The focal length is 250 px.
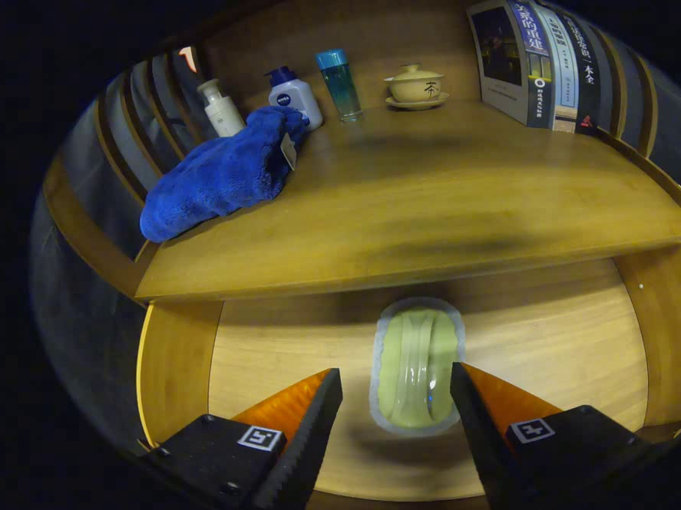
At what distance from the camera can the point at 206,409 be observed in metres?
0.219

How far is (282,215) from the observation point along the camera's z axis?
18.6cm

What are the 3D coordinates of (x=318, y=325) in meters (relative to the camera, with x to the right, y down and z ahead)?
(-0.025, 0.081, 0.245)

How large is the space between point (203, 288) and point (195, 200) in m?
0.084

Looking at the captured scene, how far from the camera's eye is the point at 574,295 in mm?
164

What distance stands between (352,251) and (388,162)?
0.108 m

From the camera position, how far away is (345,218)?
0.158 m

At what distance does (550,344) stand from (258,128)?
1.141ft

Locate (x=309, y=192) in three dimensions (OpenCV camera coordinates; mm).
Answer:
(-26, -57, 196)

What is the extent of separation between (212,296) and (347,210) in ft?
0.381

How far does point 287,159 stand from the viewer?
0.730 ft

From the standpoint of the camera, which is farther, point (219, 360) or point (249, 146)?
point (219, 360)

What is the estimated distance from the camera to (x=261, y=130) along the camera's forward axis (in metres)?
0.191

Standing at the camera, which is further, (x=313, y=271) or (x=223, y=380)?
(x=223, y=380)

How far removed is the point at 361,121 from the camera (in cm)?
31.1

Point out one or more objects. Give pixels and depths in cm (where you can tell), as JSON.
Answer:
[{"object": "blue tumbler", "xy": [341, 83]}, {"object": "wooden drawer", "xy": [570, 347], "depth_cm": 13.8}, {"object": "saucer", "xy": [417, 105], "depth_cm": 27.5}, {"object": "pale green packet", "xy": [418, 366], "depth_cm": 16.3}, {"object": "white pump bottle", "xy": [221, 107]}, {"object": "countertop", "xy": [418, 209], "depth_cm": 14.3}]

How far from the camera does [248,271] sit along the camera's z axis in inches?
6.14

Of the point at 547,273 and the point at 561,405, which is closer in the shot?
the point at 561,405
